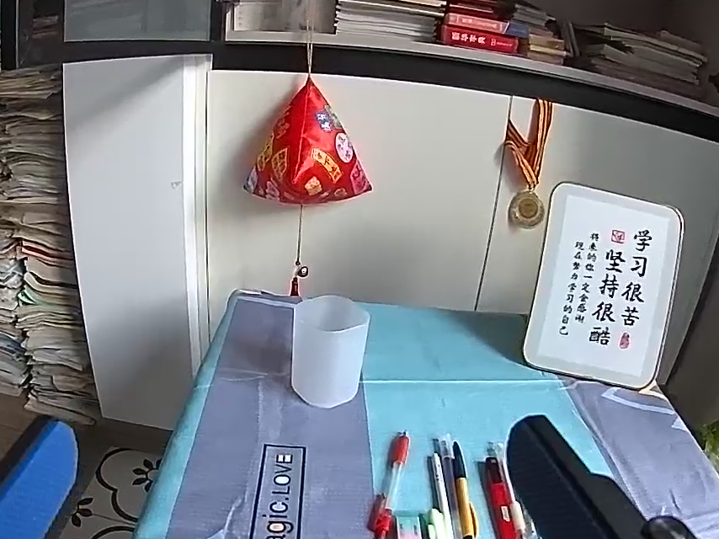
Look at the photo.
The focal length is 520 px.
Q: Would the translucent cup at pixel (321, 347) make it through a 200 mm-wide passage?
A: Yes
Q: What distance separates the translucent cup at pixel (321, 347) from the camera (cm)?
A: Around 49.7 cm
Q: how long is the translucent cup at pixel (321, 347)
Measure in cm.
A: Around 11.8 cm
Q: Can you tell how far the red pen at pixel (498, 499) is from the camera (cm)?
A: Around 40.1 cm
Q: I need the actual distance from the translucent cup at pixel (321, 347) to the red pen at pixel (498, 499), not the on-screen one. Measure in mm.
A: Around 223 mm
